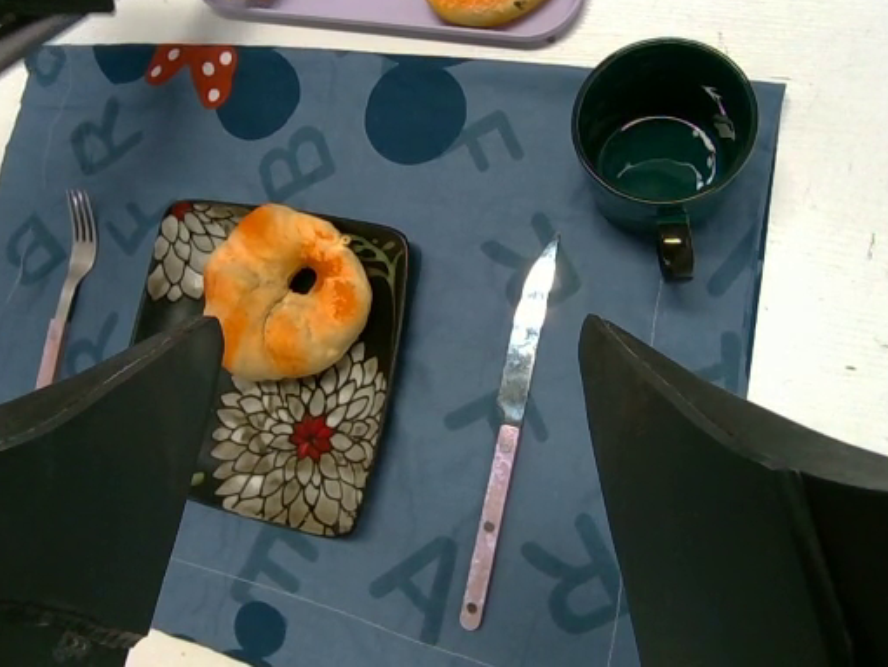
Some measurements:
How far should the end effector advance along its axis to be level with the plate seen at (289, 450)? about 9.8 centimetres
From fingertips to the placemat seen at (439, 148), what's the distance? about 32.0 centimetres
left or right of the jaws: the plate seen at (289, 450) left
